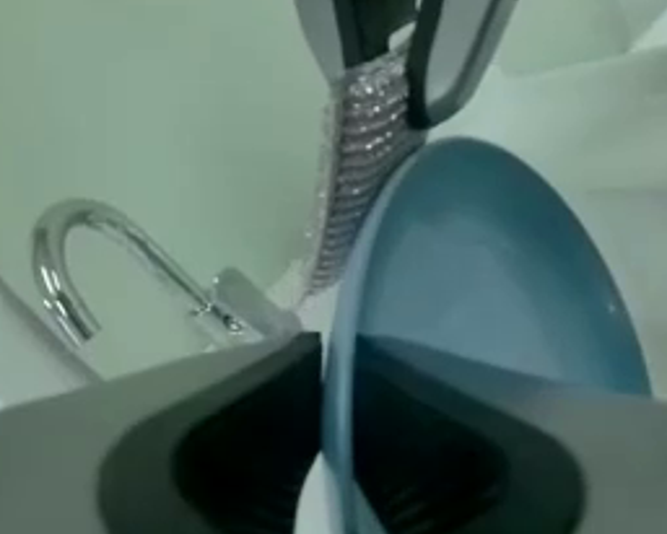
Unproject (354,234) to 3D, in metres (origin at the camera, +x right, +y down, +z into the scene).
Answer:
(0.006, -0.009, 0.117)

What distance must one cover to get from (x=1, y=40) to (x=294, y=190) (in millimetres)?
486

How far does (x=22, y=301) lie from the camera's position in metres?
0.48

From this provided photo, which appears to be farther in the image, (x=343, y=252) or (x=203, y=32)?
(x=203, y=32)

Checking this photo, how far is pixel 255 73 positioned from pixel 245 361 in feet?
1.74

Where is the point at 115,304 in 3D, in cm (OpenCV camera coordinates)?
(-30.4, 6.5, 52.9)

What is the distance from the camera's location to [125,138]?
0.48 m

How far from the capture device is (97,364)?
539 millimetres

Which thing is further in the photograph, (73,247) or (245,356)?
(73,247)

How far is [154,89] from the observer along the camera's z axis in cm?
47.6

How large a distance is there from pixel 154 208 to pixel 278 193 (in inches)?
7.17

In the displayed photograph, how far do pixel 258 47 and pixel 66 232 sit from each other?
0.42 meters

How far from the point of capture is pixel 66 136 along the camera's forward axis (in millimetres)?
450

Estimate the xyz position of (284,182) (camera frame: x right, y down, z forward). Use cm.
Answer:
(-7.5, -12.5, 57.8)

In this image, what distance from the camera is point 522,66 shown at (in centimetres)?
68.9

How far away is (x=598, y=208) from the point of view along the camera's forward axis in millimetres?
319

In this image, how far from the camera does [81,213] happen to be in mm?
260

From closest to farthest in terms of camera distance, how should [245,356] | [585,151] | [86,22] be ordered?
1. [245,356]
2. [585,151]
3. [86,22]

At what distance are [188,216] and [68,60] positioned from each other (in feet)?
0.92

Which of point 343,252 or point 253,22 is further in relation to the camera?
point 253,22

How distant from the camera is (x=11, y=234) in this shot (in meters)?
0.46

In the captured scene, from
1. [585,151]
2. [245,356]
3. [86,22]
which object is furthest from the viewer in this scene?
[86,22]

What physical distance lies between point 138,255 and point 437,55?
0.30 meters
